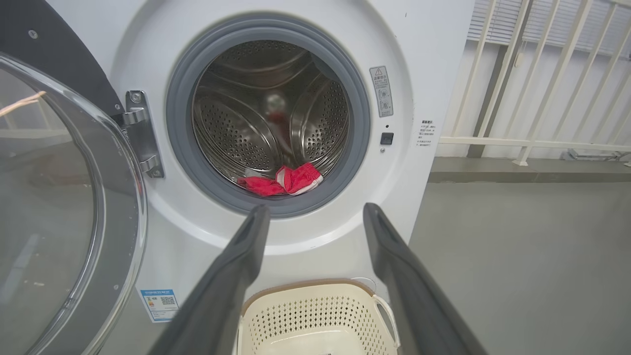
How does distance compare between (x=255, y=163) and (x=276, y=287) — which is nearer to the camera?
(x=276, y=287)

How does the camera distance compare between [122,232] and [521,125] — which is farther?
[521,125]

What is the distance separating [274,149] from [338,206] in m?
0.384

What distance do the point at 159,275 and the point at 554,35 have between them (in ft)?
6.585

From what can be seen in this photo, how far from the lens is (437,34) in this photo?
35.0 cm

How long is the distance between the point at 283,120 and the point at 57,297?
2.068 feet

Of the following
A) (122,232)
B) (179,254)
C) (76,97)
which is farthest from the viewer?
(179,254)

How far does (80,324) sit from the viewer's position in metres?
0.250

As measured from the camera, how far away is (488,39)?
1.230 metres

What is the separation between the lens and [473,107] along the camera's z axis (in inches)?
58.15

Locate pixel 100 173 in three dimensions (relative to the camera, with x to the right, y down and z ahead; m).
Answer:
(-0.242, -0.018, 0.257)

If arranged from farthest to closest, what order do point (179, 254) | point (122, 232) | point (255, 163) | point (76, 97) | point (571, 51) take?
point (571, 51) → point (255, 163) → point (179, 254) → point (122, 232) → point (76, 97)

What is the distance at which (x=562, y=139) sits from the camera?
1507 mm

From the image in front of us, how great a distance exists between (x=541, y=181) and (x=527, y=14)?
96.5 cm

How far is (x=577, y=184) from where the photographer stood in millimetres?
1482

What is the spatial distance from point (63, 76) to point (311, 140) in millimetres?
595

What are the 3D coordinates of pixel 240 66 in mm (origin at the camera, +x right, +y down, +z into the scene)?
(-213, -344, 656)

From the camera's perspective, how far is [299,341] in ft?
1.853

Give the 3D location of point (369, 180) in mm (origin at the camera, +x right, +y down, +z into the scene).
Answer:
(105, -18, 473)

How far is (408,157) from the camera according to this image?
439mm

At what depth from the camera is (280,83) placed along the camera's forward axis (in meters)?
0.684

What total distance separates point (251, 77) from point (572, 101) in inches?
73.68
